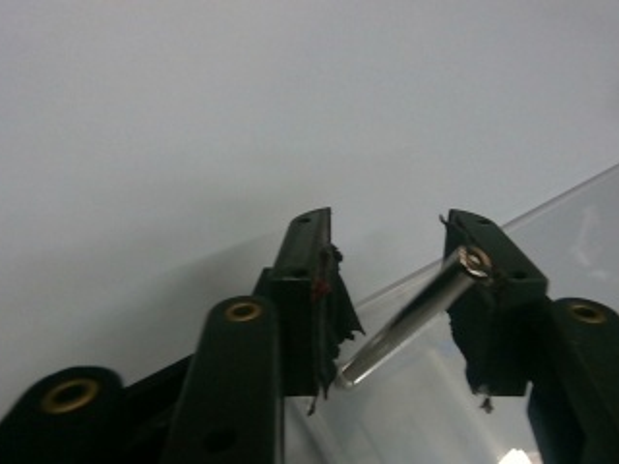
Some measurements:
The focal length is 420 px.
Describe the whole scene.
Two dark gripper fingers with ragged inner edges reach in from the bottom of the view, with a shiny silver rod between them. Behind them are a clear panel and a plain pale grey surface. The picture is a little blurry, and there is a bright glint near the bottom.
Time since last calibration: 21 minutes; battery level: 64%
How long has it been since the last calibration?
21 minutes
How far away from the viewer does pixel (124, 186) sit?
Approximately 13.8cm
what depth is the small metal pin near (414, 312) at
Approximately 7.5cm
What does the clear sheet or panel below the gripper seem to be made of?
Clear plastic or glass
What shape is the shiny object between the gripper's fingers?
A thin cylinder
